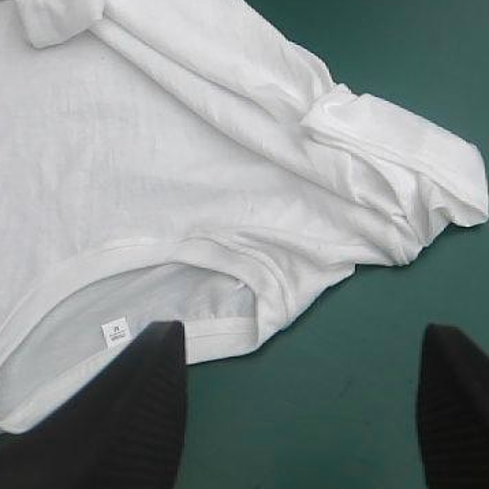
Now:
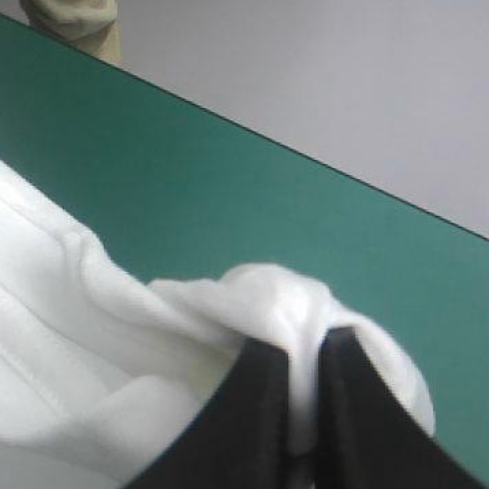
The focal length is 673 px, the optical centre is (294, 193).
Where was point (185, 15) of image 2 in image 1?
out of view
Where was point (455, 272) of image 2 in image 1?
out of view
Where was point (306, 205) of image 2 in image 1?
out of view
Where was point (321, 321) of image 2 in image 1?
moved
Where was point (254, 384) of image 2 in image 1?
on the gripper
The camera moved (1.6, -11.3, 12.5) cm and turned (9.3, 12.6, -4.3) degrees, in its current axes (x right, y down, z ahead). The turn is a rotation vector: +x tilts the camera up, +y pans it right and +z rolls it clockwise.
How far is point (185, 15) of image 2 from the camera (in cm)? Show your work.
Same point in image 1: out of view, so can't triangulate
Estimated depth ≈ 153.9 cm
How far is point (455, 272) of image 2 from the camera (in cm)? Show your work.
Same point in image 1: out of view, so can't triangulate
Estimated depth ≈ 46.1 cm
